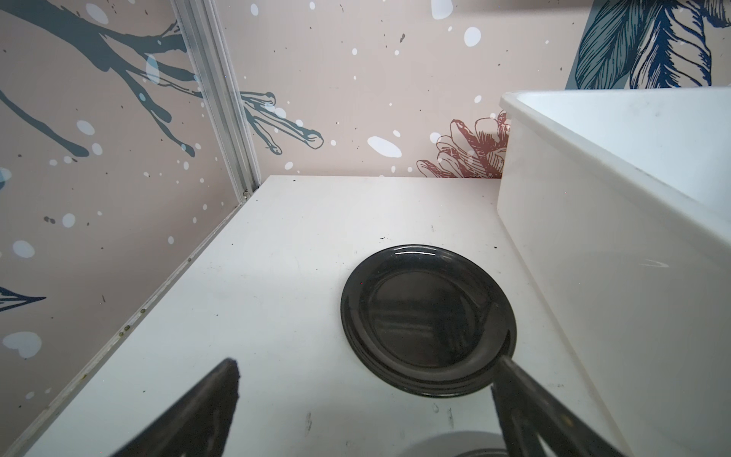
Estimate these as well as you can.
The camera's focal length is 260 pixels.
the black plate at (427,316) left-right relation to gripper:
right
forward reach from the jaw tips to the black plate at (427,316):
11.3 cm
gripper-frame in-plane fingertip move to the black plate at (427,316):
right: 6.1 cm, then down: 9.0 cm
